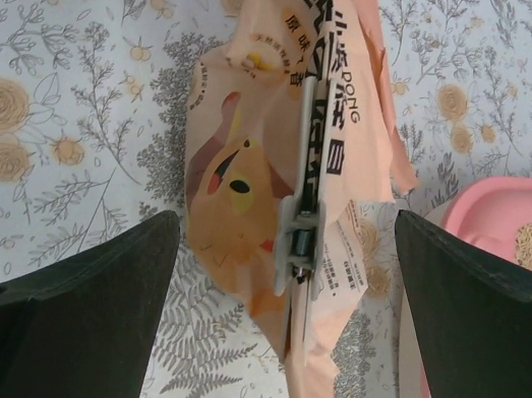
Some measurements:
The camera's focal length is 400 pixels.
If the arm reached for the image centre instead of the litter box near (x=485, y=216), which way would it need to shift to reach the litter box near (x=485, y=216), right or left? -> Right.
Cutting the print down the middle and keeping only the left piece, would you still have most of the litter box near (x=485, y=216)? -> No.
